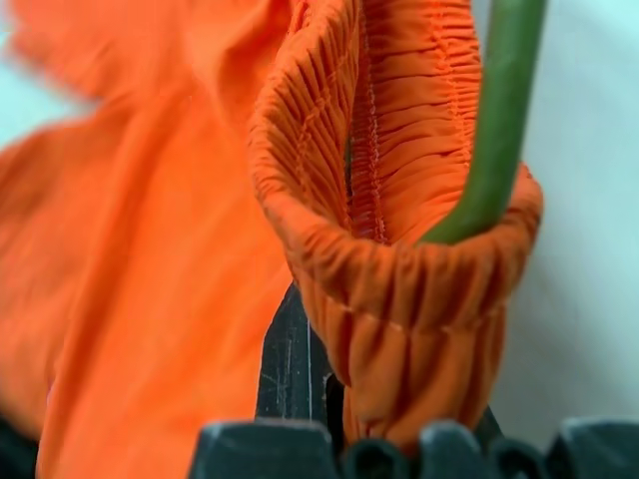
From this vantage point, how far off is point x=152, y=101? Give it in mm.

220

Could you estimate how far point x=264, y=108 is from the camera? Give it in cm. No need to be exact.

7

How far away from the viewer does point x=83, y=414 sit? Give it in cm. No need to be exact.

19

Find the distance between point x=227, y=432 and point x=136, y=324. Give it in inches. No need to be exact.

6

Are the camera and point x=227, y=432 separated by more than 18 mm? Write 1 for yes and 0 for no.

1

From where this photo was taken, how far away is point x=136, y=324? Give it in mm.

188

